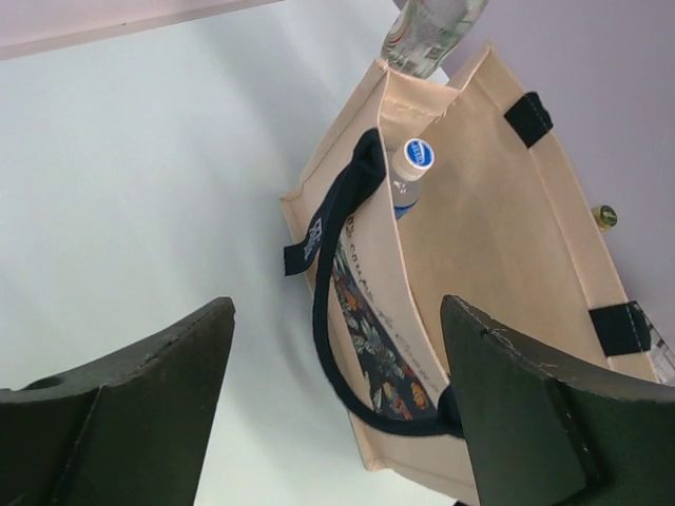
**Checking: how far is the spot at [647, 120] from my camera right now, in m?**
about 0.560 metres

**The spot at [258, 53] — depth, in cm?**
about 58.5 centimetres

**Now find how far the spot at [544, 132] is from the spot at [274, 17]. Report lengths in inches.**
about 18.0 inches

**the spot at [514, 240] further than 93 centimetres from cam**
nope

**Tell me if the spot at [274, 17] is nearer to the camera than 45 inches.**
yep

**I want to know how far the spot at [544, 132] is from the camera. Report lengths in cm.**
about 35.5 centimetres

